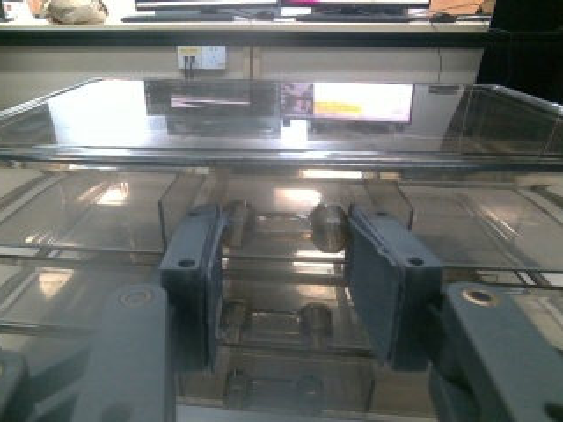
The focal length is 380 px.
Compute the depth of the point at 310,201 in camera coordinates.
0.100 m
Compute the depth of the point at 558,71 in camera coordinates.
1.149 m
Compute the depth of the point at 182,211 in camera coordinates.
0.099 m
